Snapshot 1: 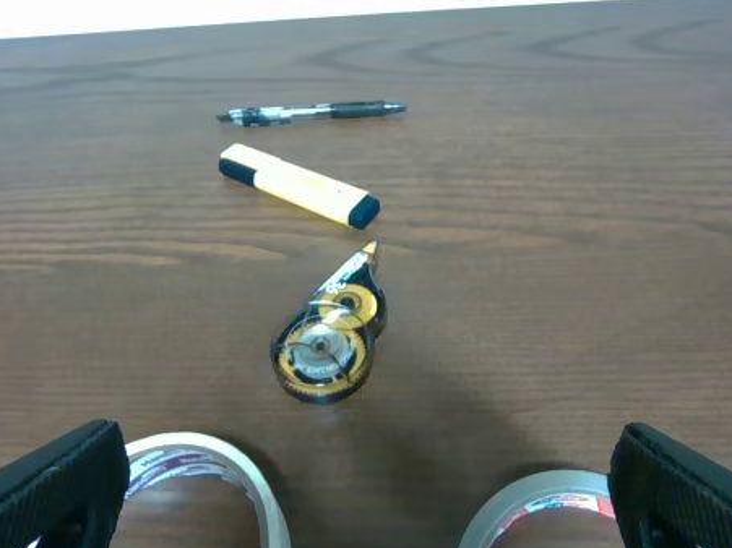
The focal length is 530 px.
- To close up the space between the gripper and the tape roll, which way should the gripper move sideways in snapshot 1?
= right
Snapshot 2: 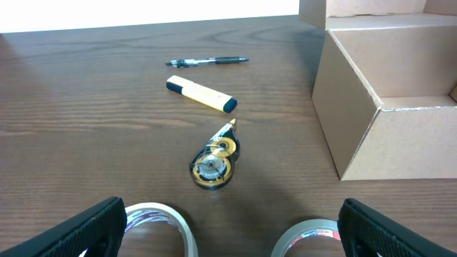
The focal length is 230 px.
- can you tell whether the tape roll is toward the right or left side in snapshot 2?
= right
